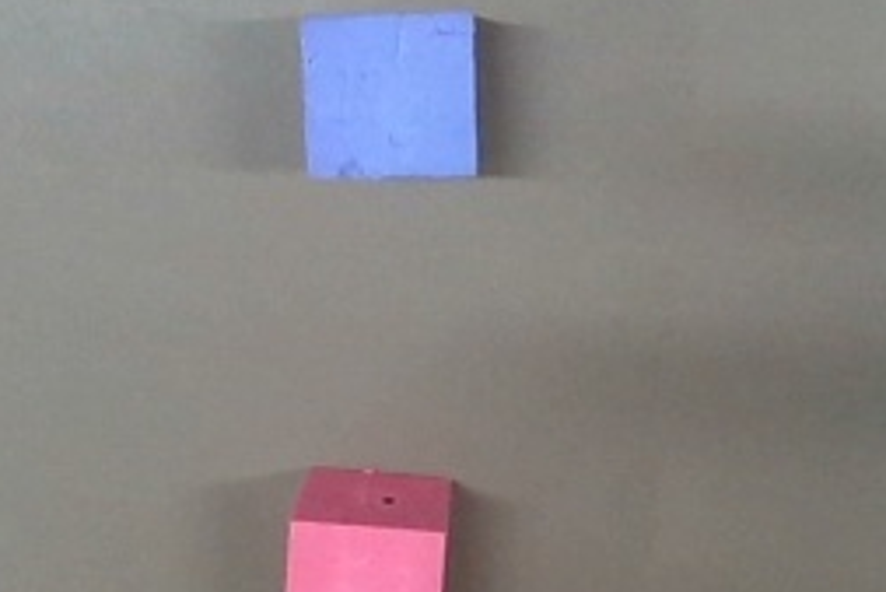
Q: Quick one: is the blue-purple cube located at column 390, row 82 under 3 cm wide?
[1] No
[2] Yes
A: [1] No
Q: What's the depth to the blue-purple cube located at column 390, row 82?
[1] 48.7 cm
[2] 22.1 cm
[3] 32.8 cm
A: [1] 48.7 cm
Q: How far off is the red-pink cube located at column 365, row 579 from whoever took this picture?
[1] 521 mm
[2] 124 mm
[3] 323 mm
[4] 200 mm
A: [1] 521 mm
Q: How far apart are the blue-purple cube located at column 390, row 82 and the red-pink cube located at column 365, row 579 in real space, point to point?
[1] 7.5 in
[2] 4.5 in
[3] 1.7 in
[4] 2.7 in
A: [1] 7.5 in
